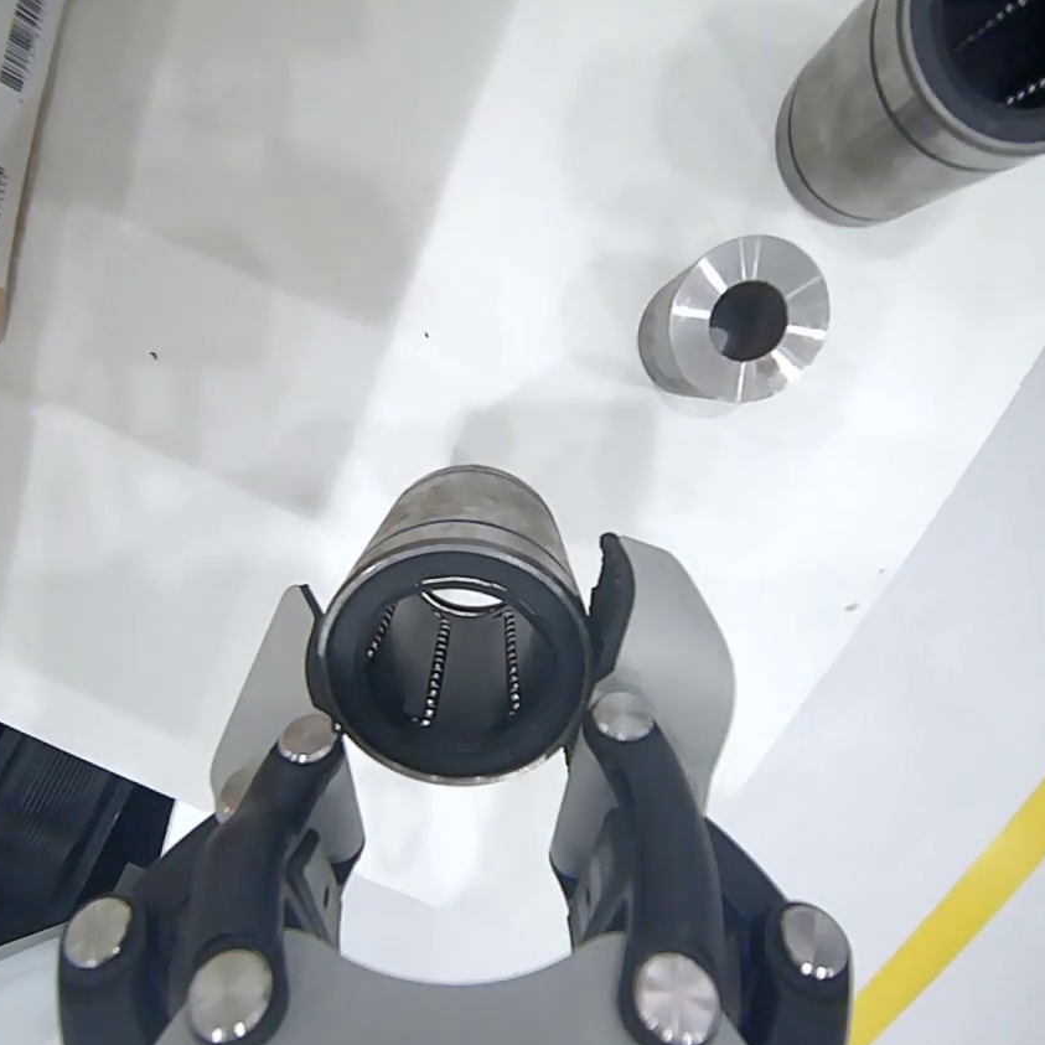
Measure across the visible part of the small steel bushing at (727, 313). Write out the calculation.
Physical size: about 3.7 cm
Edges: (691, 267), (784, 387)
Size in the image = sqrt((784 - 691)^2 + (387 - 267)^2) = 152 px
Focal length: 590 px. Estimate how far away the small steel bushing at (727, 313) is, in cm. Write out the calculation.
Depth = focal length * physical size / size in the image = 590 * 3.7 / 152 = 14.4 cm
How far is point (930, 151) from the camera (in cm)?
11.3
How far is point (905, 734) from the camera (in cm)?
84.2
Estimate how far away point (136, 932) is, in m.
0.07
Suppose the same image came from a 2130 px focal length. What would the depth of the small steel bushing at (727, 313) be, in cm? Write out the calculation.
Depth = focal length * physical size / size in the image = 2130 * 3.7 / 152 = 51.8 cm
